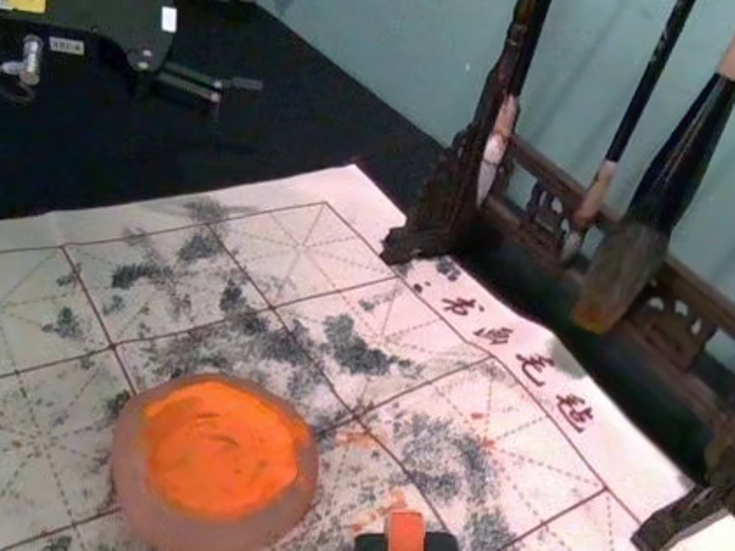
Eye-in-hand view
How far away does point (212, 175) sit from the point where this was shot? ~54.0 cm
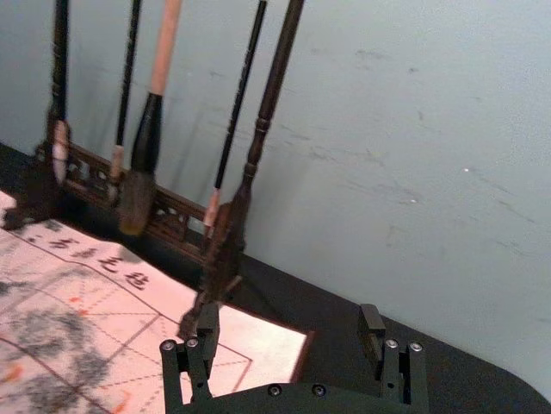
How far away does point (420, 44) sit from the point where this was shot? ~34.1 cm
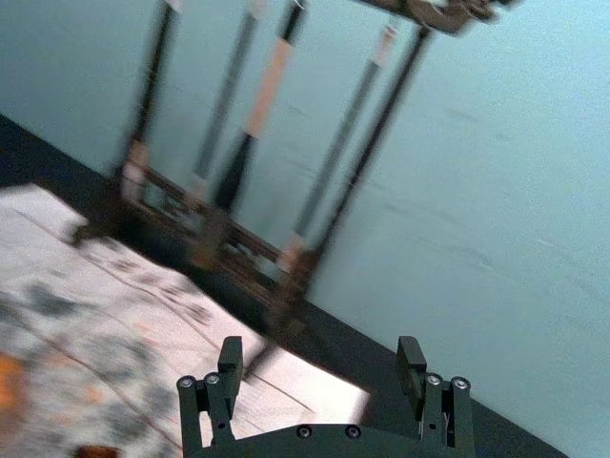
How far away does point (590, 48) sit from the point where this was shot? ~34.2 cm
